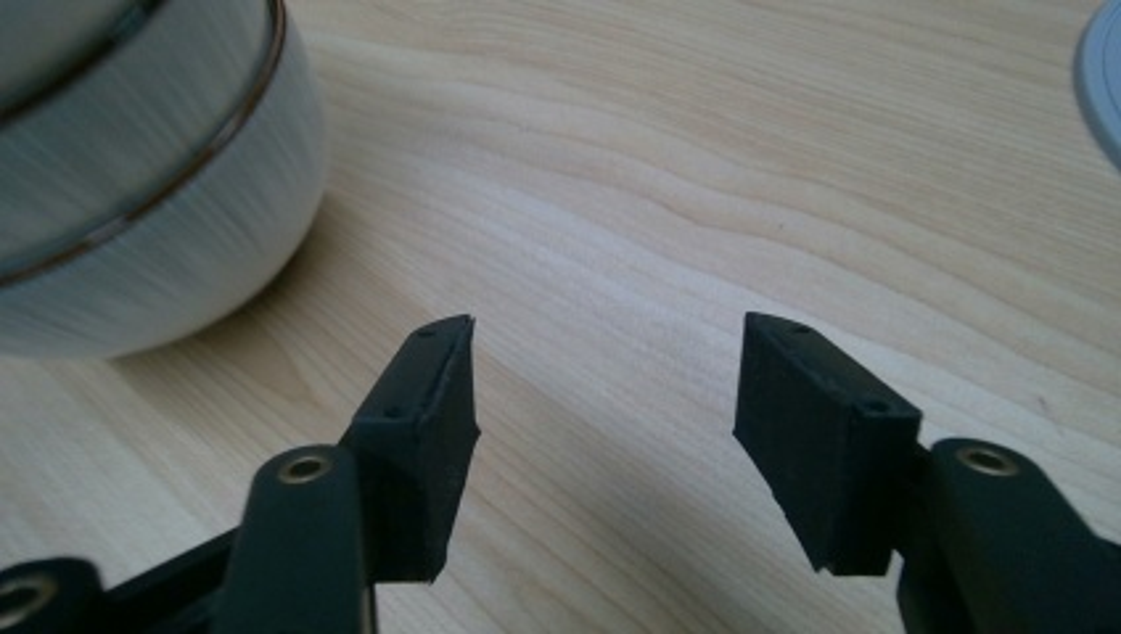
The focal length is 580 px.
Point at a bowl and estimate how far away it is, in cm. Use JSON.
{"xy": [170, 265], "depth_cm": 12.3}
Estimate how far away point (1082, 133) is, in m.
0.178
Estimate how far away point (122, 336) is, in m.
0.134
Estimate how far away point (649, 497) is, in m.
0.138
